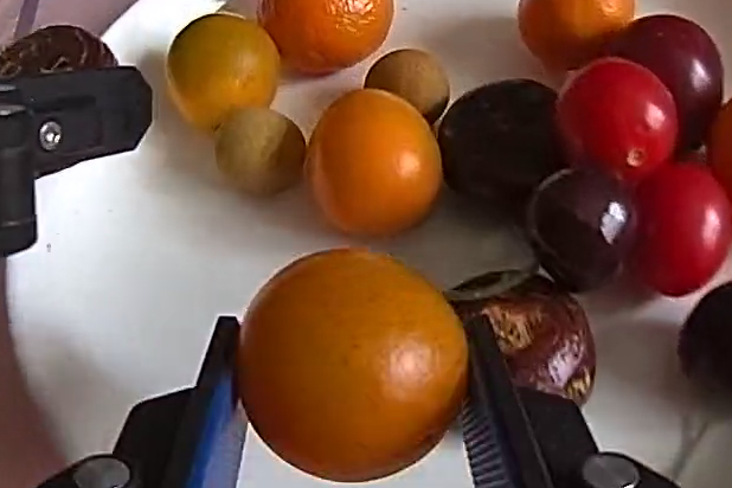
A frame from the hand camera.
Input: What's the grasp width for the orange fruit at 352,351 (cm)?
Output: Approximately 4 centimeters
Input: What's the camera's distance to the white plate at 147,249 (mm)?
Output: Approximately 206 millimeters
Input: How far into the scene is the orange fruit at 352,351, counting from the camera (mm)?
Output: Approximately 101 millimeters
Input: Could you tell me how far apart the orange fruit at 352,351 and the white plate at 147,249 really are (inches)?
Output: Approximately 5 inches
